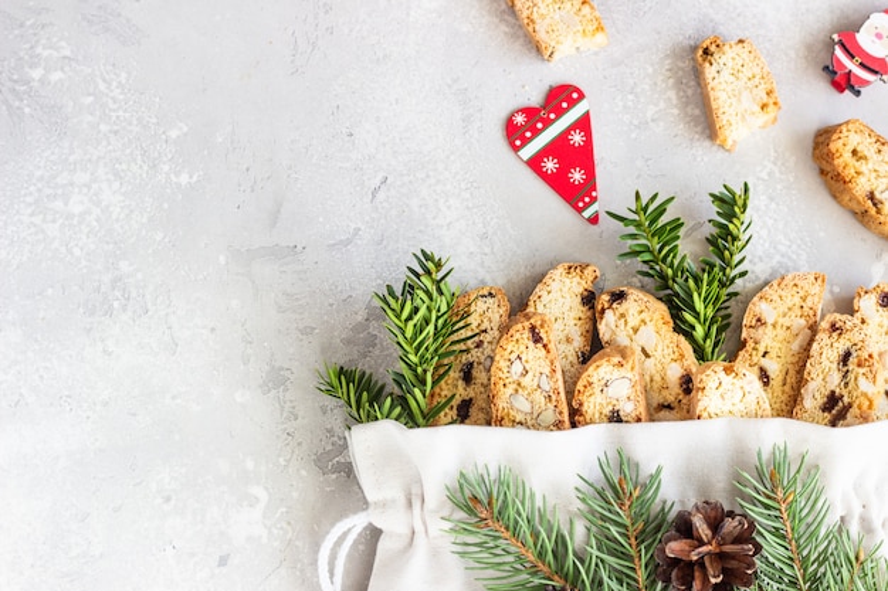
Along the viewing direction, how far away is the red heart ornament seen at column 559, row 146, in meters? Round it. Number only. 0.71
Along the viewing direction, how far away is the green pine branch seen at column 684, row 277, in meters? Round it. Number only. 0.69
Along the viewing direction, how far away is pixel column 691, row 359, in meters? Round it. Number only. 0.67
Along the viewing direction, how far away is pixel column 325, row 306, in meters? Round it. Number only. 0.71
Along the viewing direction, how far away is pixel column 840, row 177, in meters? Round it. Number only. 0.70
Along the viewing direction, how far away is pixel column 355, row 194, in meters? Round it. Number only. 0.71
